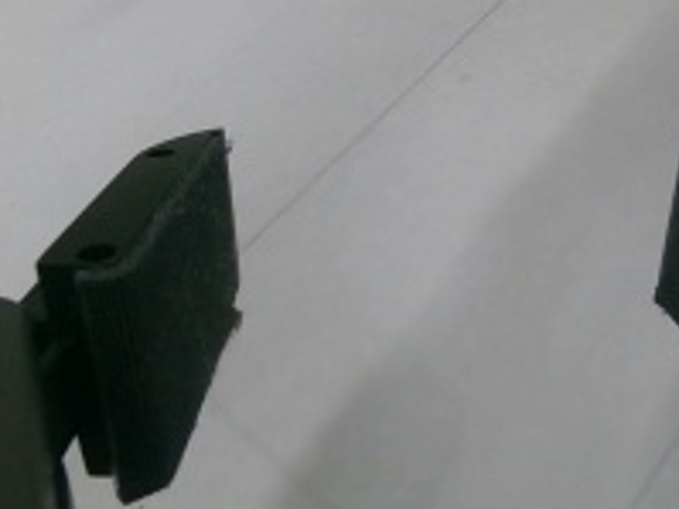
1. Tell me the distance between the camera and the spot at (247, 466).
Around 14.1 centimetres
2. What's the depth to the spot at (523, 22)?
Around 18.4 centimetres
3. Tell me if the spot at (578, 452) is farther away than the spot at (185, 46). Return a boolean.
False
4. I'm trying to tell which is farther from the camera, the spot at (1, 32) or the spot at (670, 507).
The spot at (1, 32)
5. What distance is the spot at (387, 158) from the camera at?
Around 17.0 centimetres
